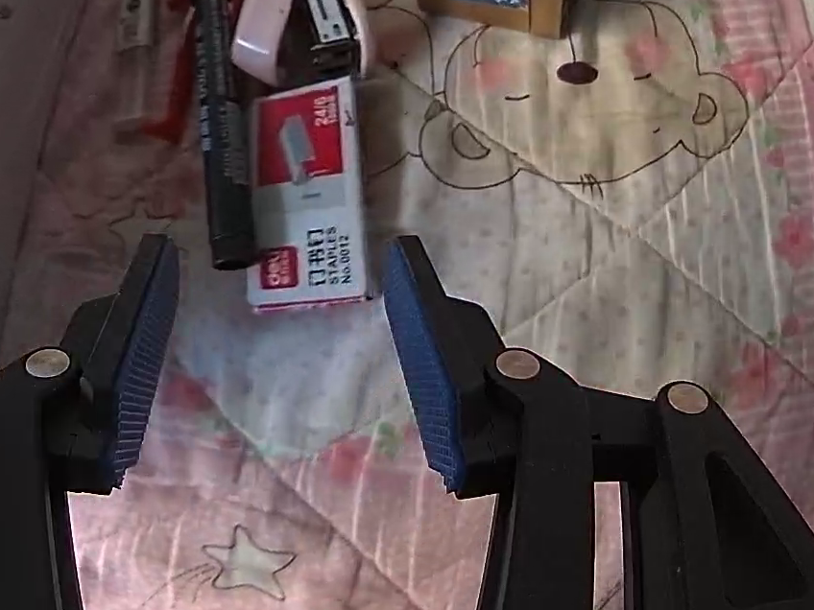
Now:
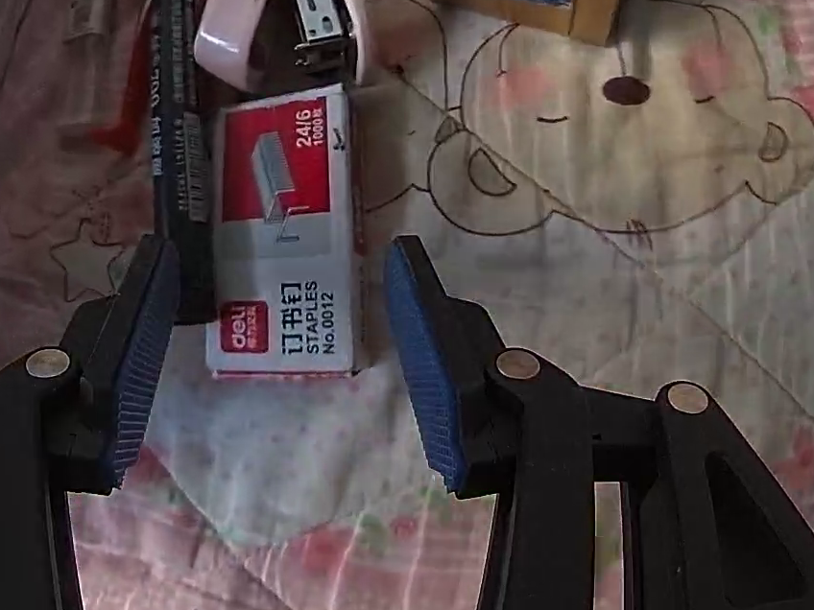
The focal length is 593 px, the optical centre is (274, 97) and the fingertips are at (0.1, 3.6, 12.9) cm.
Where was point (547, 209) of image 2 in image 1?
[515, 167]
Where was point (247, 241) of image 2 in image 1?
[278, 200]
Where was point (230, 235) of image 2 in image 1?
[265, 196]
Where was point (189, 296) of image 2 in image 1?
[231, 246]
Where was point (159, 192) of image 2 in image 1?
[208, 165]
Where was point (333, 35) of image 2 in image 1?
[342, 38]
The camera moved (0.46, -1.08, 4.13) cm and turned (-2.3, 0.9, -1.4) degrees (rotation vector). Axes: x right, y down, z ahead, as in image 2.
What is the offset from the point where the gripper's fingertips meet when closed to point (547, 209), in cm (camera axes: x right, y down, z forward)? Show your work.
Same point in image 1: (515, 167)
Lens distortion: large, but it mostly cancels out here
Without the rotation = (515, 167) rotated by (2.3, -0.9, 1.4) degrees = (502, 148)
Shift in y = 148 − 209 = -61 px
Pixels from centre = 148 − 97 = 51 px
Depth = (focal length × move down − pixels from centre × move ahead) / shift = (593 × (-1.08) − 51 × 4.13) / (-61) = (-640.44 − 210.63) / (-61) = -851.07 / (-61) = 14.0 cm
Right of the camera ≈ 7.1 cm
Down from the camera ≈ 2.9 cm
Offset = (right, down, depth) − fingertips = (7.1, 2.9, 14.0) − (0.1, 3.6, 12.9) = (7.0, -0.7, 1.1) cm
Would closing now pinch that exact spot? no
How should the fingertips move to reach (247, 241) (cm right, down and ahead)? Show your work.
Same point in image 1: (278, 200)
Lens distortion: small
Without the rotation = (278, 200) rotated by (2.3, -0.9, 1.4) degrees = (266, 176)
Shift in y = 176 − 241 = -65 px
Pixels from centre = 176 − 97 = 79 px
Depth = (focal length × move down − pixels from centre × move ahead) / shift = (593 × (-1.08) − 79 × 4.13) / (-65) = (-640.44 − 326.27) / (-65) = -966.71 / (-65) = 14.9 cm
Right of the camera = (x − centre x) × depth / focal length = (247 − 274) × 14.9 / 593 = -0.7 cm
Down from the camera = (y − centre y) × depth / focal length = (241 − 97) × 14.9 / 593 = 3.6 cm
Offset = (right, down, depth) − fingertips = (-0.7, 3.6, 14.9) − (0.1, 3.6, 12.9) = (-0.8, 0.0, 2.0) cm
Would closing now pinch that exact spot? no
